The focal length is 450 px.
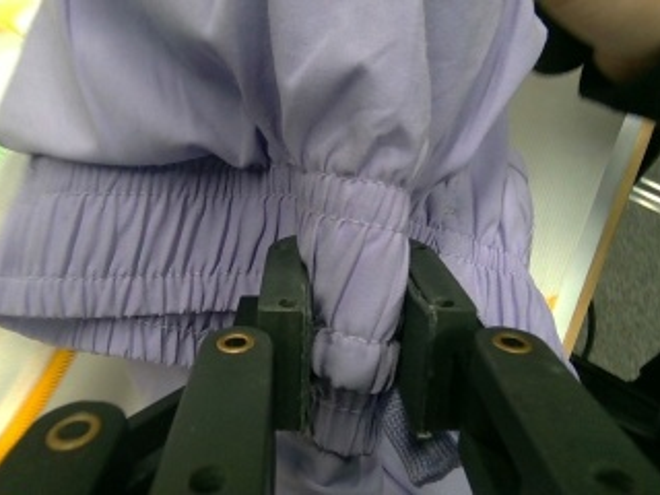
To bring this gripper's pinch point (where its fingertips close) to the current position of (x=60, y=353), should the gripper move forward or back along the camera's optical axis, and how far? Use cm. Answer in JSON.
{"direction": "forward", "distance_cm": 4.4}

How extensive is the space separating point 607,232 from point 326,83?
0.182 metres

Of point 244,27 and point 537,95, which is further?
point 537,95

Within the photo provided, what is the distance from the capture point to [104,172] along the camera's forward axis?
0.409 ft

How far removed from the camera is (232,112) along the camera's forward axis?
107 mm

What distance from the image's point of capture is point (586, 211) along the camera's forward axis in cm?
21.4

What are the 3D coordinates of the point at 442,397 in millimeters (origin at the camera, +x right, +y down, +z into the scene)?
(19, 26, 79)

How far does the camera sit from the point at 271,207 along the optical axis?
121mm

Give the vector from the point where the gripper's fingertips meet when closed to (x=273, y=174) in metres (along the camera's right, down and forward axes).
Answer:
(-0.017, -0.027, 0.007)

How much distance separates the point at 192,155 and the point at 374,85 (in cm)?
5.8

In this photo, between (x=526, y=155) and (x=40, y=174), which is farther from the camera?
(x=526, y=155)

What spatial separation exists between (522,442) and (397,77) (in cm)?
6.0

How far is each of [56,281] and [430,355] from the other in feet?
0.328

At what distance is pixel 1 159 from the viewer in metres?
0.203

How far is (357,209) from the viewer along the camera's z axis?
8.5 cm

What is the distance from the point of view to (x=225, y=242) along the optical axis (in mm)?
121

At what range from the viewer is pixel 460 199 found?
0.126 meters

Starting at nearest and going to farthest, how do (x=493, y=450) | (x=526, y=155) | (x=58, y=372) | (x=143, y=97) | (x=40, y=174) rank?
(x=493, y=450), (x=143, y=97), (x=40, y=174), (x=58, y=372), (x=526, y=155)

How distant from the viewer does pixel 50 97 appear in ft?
0.392

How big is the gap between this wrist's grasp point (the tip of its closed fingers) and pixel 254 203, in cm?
3.2

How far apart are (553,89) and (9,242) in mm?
269

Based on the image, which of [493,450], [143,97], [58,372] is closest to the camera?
[493,450]

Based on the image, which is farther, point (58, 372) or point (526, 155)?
point (526, 155)

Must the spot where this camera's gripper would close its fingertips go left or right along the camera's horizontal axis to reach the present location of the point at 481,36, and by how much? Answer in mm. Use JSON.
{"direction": "right", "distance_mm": 30}

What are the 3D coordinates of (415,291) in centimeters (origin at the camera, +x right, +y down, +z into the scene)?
(1.6, 0.8, 8.5)

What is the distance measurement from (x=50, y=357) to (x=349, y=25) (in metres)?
0.154

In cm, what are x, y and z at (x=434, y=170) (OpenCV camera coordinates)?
(2.3, -1.8, 10.4)
